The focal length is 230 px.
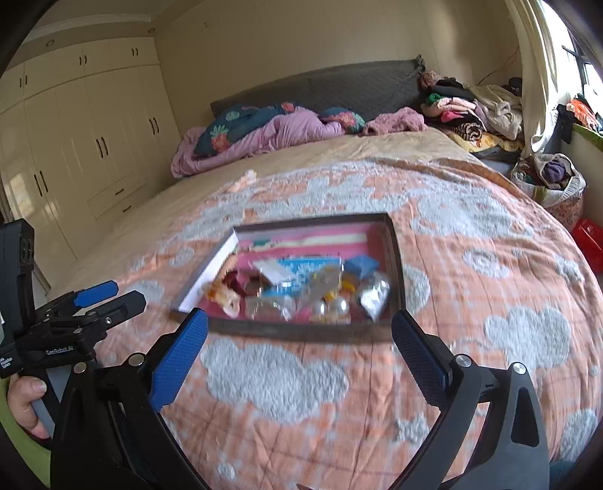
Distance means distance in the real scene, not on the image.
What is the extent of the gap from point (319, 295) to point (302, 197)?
1.296ft

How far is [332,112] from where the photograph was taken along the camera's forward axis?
1.398 metres

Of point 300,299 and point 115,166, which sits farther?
point 115,166

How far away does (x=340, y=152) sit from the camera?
1.010 m

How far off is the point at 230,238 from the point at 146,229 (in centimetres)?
58.9

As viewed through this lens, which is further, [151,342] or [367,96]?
[367,96]

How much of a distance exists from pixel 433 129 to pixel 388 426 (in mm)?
1582

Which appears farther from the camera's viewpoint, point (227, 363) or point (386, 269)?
point (386, 269)

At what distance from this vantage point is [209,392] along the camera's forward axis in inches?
8.36

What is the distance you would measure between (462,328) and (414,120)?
1424 millimetres

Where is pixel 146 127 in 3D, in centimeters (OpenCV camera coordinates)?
(-179.0, -140.0, 198.3)

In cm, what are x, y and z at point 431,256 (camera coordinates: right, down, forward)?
(19.2, 1.3, 30.0)

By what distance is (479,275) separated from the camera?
9.49 inches

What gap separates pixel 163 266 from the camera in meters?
0.475

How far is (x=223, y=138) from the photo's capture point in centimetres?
142.0

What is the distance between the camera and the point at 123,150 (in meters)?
1.753

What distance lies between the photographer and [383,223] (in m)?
0.376

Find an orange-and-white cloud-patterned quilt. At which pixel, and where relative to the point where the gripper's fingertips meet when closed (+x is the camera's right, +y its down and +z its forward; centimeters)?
(451, 264), offset (21.3, -1.3, 14.6)
